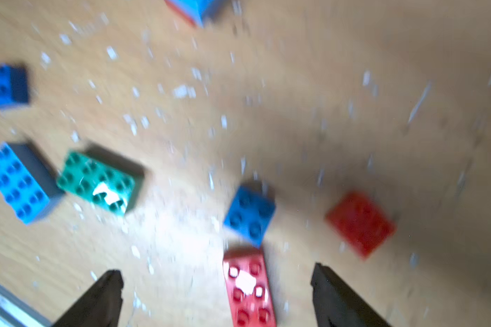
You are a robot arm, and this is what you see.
Along where the gripper points, the separation between its tips and the dark-blue square at (248, 218) is 74 mm.
Along where the gripper points, the separation between its tips and the red square at (358, 218) is 67 mm.
The gap between the jaw tips and the green brick at (108, 187) is about 129 mm.
Measured against the claw, the red square at (358, 218) lies right.
